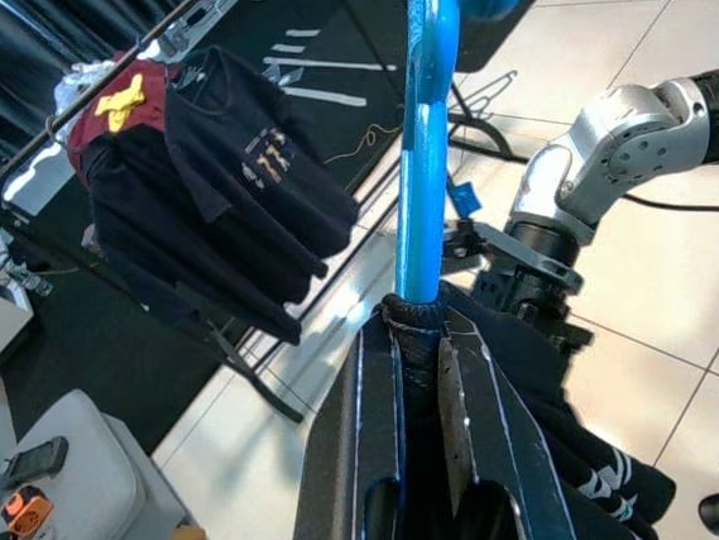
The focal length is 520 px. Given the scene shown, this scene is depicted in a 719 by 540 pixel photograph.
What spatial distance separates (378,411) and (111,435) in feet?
4.406

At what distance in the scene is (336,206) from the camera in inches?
52.19

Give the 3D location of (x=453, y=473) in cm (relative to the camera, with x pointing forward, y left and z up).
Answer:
(7.1, -1.3, -2.8)

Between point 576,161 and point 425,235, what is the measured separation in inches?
12.80

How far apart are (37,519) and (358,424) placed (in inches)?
52.82

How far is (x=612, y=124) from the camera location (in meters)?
0.348

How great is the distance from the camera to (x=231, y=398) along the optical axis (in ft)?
4.938

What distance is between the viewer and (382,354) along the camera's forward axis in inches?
3.31

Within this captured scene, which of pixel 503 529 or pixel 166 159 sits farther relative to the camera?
pixel 166 159

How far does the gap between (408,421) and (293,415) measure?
1288mm

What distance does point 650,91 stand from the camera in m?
0.364

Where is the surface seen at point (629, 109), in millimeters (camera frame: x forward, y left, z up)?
(348, -189, 112)

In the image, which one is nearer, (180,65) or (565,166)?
(565,166)

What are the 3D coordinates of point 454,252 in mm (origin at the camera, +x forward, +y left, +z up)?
(366, -68, 13)

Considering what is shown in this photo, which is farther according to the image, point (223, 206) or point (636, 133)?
point (223, 206)

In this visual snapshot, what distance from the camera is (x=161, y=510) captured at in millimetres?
1153

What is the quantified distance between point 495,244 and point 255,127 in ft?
3.115

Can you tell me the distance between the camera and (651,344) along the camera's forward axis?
1.084m

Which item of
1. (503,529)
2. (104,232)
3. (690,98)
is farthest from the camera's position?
(104,232)

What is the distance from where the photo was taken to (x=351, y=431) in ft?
0.231

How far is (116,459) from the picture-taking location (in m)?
1.155

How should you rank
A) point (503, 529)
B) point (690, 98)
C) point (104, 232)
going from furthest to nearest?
point (104, 232), point (690, 98), point (503, 529)

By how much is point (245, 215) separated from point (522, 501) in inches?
43.48
